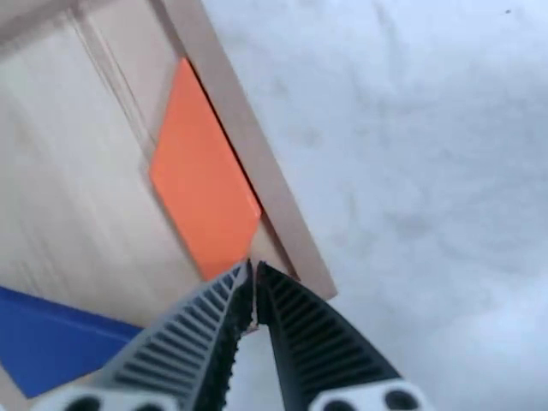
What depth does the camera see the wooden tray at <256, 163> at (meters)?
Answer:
0.105 metres.
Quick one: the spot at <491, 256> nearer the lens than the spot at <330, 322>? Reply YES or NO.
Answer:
NO.
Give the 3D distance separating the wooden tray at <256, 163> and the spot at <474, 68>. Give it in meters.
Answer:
0.061 metres.
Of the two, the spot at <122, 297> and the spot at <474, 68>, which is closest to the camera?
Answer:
The spot at <474, 68>.
